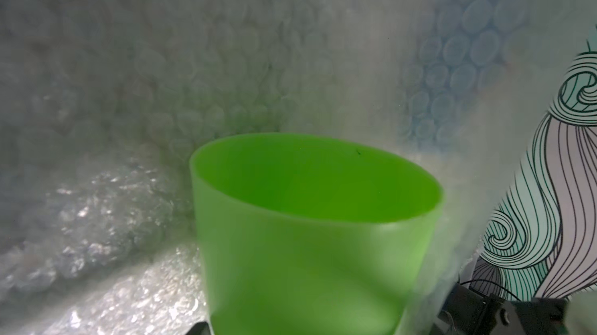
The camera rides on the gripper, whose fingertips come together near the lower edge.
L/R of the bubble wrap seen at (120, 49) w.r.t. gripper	Left.
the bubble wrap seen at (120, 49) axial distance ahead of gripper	2.9 cm.
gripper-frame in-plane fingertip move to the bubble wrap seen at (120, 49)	Left 6.0 cm, then up 8.4 cm.
